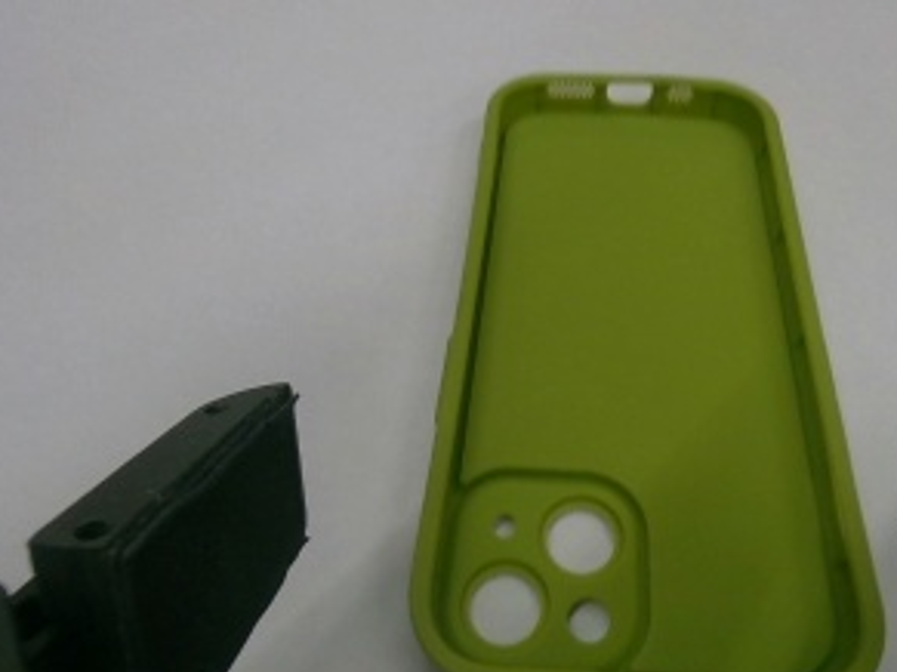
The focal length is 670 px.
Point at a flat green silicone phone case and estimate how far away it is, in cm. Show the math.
Location: (645, 383)
Endpoints: (441, 377), (835, 400)
Apparent size = sqrt((835 - 441)^2 + (400 - 377)^2) = 395 px
True size ≈ 8.0 cm
Depth = focal length * true size / apparent size = 670 * 8.0 / 395 = 13.6 cm
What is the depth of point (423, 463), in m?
0.13
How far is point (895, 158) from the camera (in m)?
0.18
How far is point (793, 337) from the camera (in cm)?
14.7
